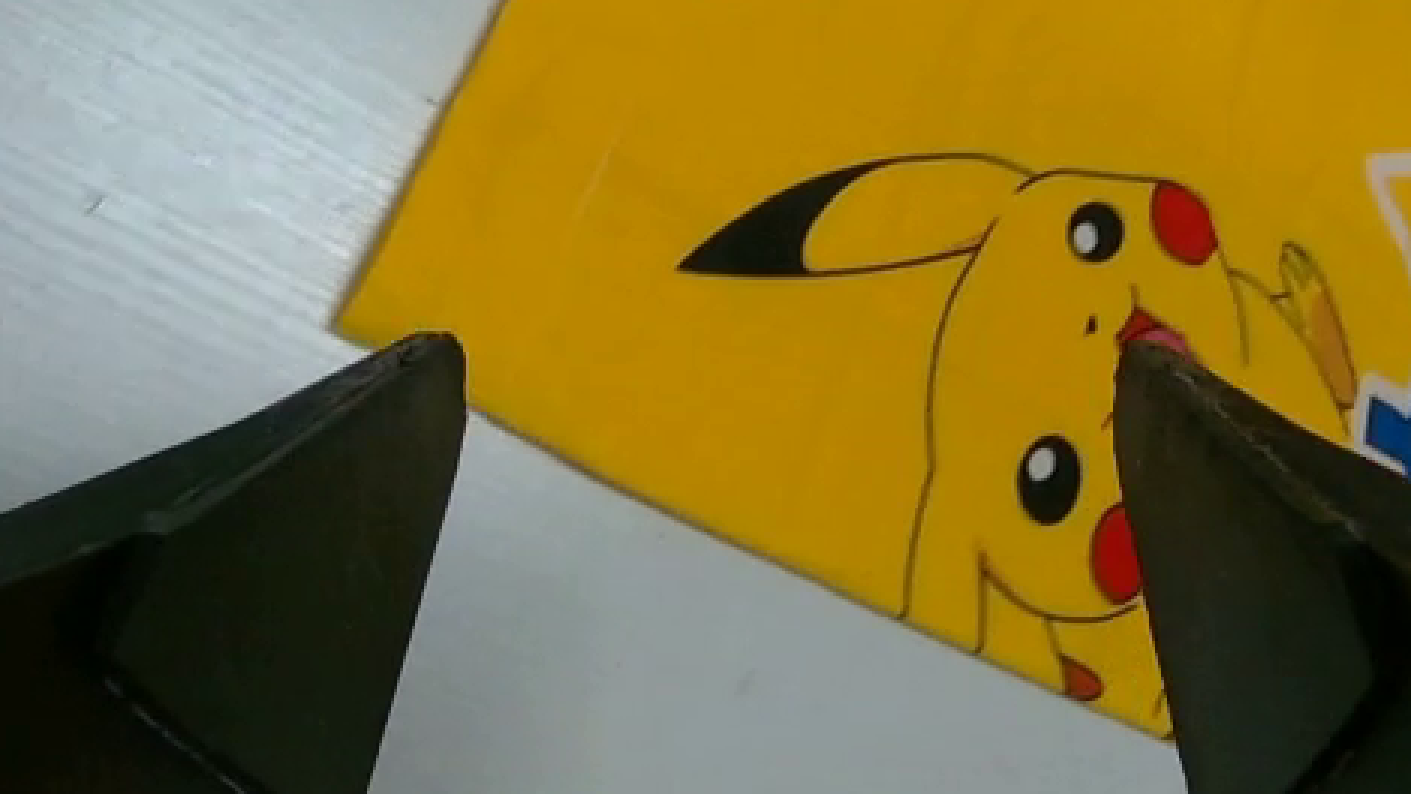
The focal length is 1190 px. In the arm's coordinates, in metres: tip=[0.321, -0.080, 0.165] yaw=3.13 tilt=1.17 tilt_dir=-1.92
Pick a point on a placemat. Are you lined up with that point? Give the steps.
Placemat: at (1030, 100)
Going straight down, the gripper lands at: (392, 388)
Gap right in the image ≈ 0.202 m
Gap up in the image ≈ 0.100 m
Image right, in the arm's axes = (cos(yaw), sin(yaw)) = (cos(3.13), sin(3.13)) = (-1.000, 0.012)
Image up, in the arm's axes = (-sin(yaw), cos(yaw)) = (-0.012, -1.000)
Move = gap right × image right + gap up × image up = 0.202 × (-1.000, 0.012) + 0.100 × (-0.012, -1.000) = (-0.203, -0.098) m
New position = tip + move = (0.321, -0.080) + (-0.203, -0.098) = (0.118, -0.178) m
Length of the move = √((-0.203)² + (-0.098)²) = 0.225 m
Lined up (within 0.02 m)? 0.225 ≥ 0.02, so no
